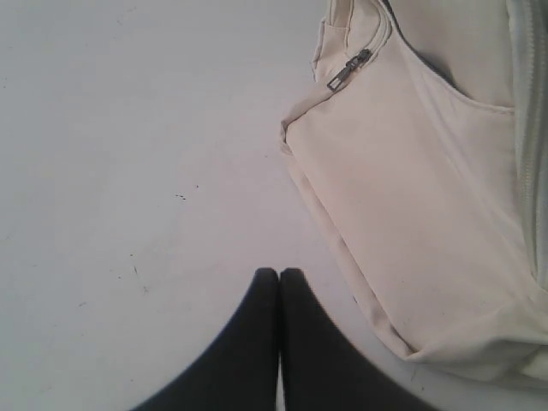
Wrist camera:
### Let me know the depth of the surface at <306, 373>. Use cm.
~6.9 centimetres

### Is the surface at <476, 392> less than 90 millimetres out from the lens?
no

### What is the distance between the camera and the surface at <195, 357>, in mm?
~230 millimetres

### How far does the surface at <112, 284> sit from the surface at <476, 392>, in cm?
~21.3 centimetres

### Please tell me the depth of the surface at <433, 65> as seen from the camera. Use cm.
~22.1 centimetres

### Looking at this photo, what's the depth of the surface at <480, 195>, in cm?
~20.4 centimetres

